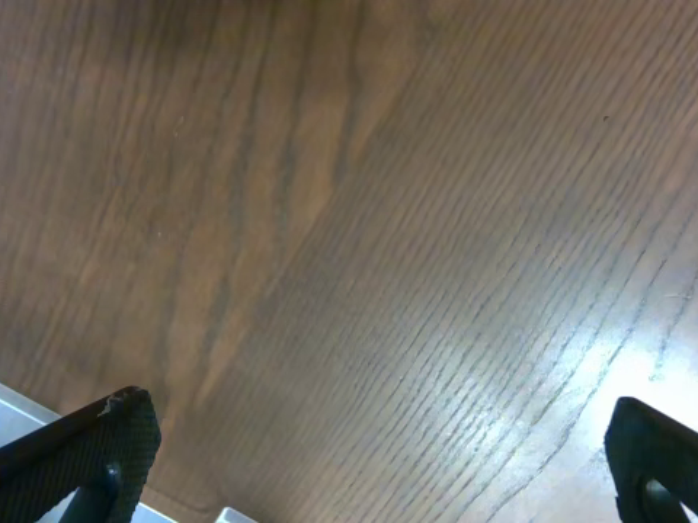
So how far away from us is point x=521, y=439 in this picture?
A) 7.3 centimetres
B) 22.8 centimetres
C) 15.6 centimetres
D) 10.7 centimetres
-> B
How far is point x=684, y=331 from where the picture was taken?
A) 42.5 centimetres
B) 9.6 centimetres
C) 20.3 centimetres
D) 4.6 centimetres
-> C
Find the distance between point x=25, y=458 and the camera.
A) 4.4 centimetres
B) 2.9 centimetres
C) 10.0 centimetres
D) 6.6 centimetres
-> D
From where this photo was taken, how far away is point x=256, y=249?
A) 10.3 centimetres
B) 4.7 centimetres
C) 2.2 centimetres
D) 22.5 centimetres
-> D
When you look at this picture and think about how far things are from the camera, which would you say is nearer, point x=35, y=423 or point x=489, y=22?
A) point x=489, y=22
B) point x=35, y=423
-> A
